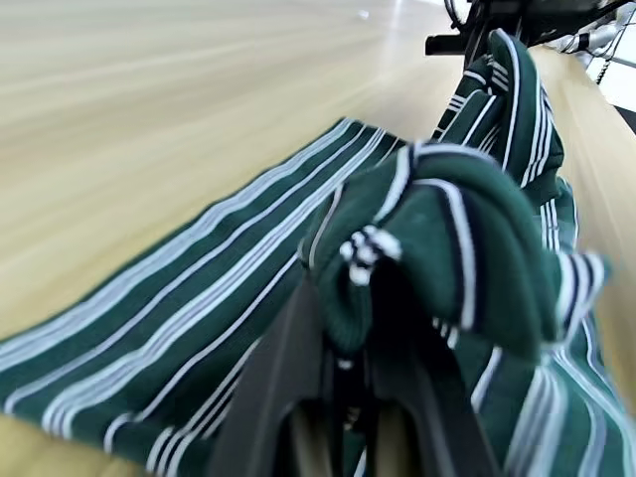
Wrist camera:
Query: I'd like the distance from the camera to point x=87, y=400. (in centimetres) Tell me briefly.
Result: 11.6 centimetres, roughly.
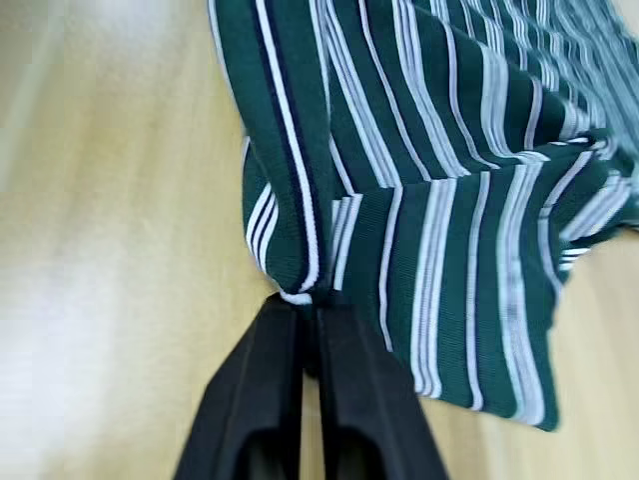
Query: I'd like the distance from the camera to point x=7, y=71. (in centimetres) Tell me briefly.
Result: 9.7 centimetres, roughly.
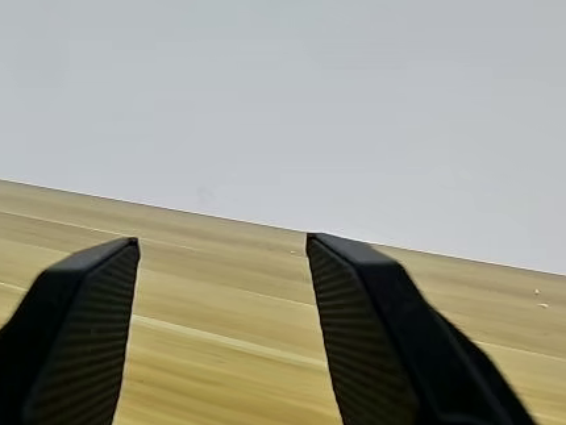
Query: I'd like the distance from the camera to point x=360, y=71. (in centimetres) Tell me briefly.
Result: 59.3 centimetres, roughly.
